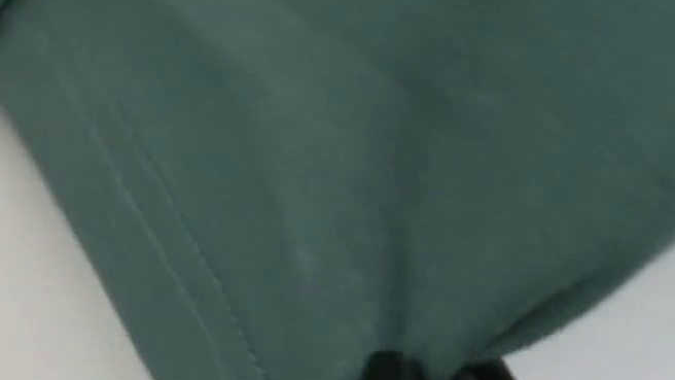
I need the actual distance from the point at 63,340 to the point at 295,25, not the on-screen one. 8.6 centimeters.
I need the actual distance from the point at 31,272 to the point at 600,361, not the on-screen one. 10.9 centimeters.
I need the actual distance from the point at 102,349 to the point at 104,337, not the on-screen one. 0.3 centimeters.
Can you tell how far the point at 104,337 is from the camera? 18.5 centimeters.
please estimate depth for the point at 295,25 14.3 centimeters.
